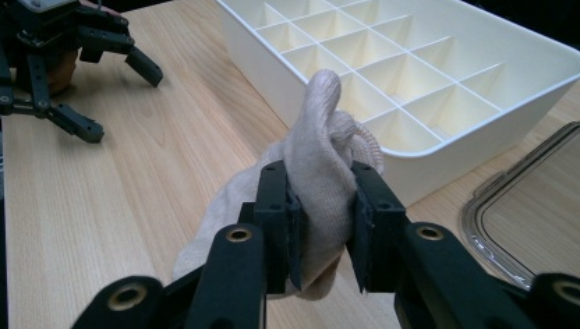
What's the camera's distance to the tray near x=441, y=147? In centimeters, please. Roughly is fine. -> about 17 centimeters
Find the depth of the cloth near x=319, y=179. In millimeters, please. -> about 84 millimeters
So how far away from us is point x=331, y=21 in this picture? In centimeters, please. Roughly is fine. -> about 35 centimeters
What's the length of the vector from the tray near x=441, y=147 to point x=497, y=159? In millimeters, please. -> about 132 millimeters
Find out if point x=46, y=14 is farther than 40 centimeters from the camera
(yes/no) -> no
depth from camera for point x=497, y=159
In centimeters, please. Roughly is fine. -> about 26 centimeters
